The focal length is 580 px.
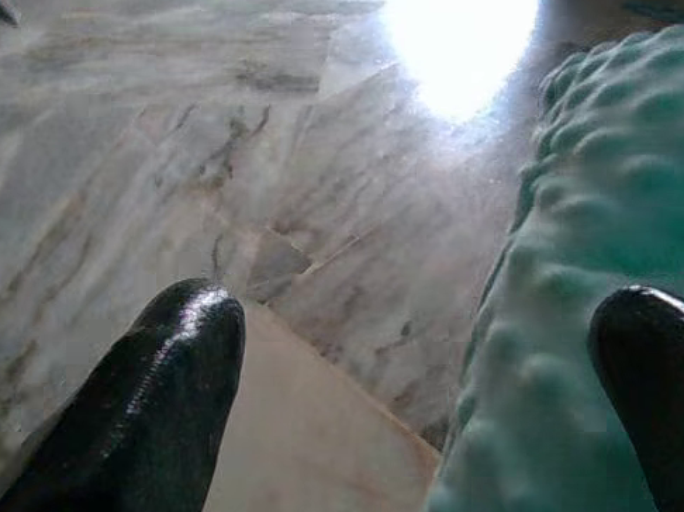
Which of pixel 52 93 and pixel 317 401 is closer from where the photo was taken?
pixel 317 401

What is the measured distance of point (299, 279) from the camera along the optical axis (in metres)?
0.763

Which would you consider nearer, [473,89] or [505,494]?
[505,494]

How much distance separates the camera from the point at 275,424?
611mm

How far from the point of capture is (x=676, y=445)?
74mm

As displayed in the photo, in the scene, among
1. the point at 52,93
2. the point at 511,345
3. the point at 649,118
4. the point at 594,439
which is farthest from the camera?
the point at 52,93

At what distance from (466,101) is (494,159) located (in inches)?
7.28

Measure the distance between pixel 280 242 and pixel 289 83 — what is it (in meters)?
0.455

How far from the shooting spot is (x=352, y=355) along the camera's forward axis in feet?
2.184

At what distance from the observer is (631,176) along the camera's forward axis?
14.4 cm

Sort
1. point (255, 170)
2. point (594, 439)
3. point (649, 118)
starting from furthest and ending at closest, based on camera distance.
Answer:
point (255, 170) > point (649, 118) > point (594, 439)

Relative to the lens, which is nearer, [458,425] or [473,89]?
[458,425]

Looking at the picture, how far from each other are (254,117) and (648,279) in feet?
3.269

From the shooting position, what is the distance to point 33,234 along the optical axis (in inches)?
34.93

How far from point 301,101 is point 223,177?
0.818 feet

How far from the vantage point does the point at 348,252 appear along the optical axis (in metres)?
0.790

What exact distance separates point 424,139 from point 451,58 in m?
0.304

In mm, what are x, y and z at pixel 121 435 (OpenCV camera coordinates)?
(-23, 19, 62)

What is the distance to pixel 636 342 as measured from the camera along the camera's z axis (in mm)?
85

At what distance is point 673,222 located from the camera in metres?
0.130

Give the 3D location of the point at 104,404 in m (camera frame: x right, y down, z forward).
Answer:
(-0.026, 0.017, 0.065)

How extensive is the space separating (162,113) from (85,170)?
0.625 ft

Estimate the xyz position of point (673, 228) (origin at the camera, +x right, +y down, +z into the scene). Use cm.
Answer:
(7.8, -0.6, 12.9)
